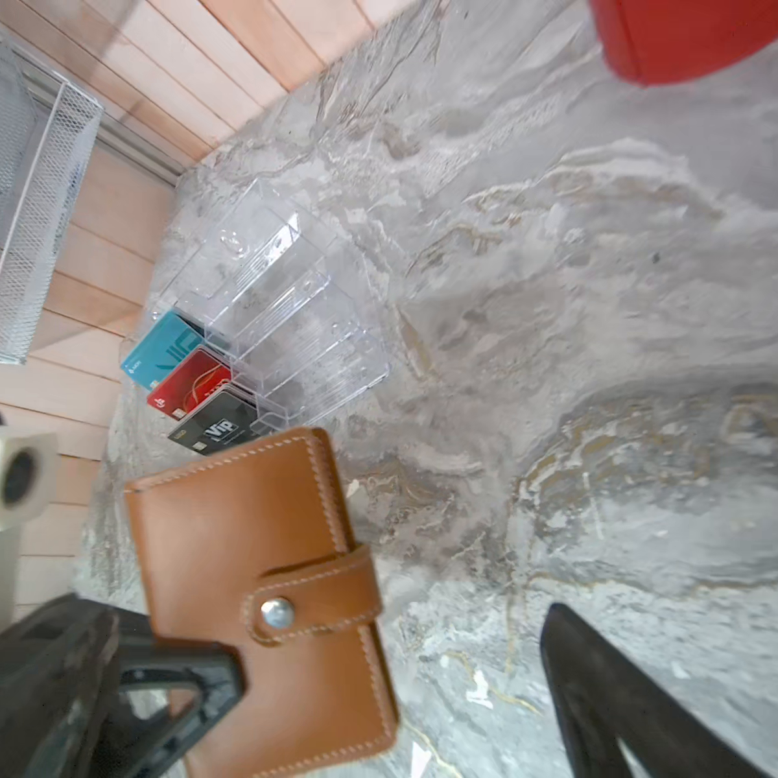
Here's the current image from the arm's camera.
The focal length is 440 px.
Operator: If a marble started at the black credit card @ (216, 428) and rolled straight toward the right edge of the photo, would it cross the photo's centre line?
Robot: Yes
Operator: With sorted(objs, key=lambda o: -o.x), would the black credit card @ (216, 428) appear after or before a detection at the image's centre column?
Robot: After
